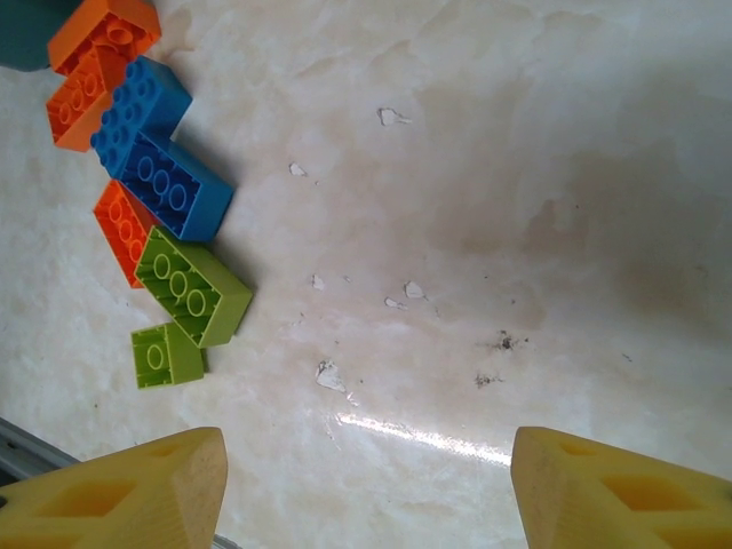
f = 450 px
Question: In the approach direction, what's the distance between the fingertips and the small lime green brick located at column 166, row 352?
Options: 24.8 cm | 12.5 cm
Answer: 12.5 cm

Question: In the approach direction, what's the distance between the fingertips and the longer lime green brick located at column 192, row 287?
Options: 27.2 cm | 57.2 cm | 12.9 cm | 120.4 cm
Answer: 12.9 cm

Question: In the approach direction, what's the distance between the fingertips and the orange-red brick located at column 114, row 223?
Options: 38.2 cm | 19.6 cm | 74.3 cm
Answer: 19.6 cm

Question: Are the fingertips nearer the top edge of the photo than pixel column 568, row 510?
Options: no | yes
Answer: yes

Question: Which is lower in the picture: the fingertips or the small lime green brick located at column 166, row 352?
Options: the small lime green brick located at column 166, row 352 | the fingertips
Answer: the fingertips

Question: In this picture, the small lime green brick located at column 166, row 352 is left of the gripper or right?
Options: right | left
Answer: left

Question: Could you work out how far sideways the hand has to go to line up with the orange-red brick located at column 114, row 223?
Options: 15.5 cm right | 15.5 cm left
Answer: 15.5 cm left

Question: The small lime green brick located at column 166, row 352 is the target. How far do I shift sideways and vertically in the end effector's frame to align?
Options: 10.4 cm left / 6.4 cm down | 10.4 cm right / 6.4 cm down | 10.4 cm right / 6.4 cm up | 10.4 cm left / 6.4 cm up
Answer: 10.4 cm left / 6.4 cm down

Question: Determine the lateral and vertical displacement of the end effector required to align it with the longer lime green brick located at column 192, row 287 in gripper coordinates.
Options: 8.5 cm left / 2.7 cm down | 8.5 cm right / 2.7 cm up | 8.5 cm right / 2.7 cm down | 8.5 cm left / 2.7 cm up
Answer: 8.5 cm left / 2.7 cm down

